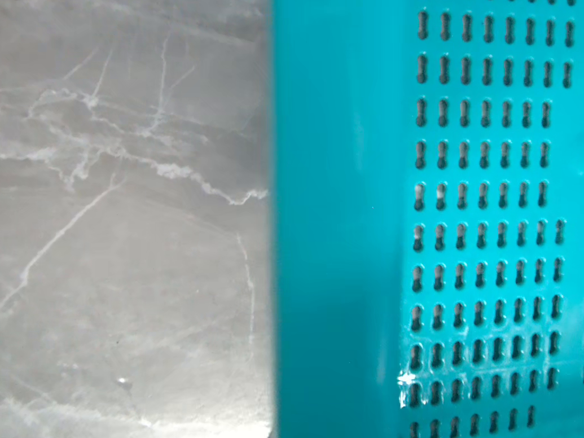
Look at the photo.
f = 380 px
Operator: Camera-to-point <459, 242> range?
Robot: 5.6in
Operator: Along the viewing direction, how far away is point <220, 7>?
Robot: 5.1in
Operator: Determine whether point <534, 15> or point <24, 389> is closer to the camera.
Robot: point <534, 15>
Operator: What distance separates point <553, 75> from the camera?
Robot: 5.2in
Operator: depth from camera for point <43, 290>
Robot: 5.7in
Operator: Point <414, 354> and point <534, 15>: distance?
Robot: 5.0in
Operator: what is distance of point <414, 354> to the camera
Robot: 5.8in
